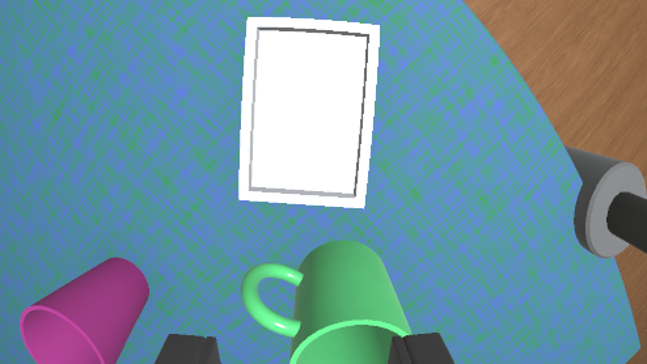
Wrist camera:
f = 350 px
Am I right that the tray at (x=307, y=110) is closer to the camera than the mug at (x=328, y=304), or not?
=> nope
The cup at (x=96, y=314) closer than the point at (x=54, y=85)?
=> yep
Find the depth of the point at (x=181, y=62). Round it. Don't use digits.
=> twenty-two centimetres
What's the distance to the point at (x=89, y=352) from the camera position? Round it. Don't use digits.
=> twenty centimetres
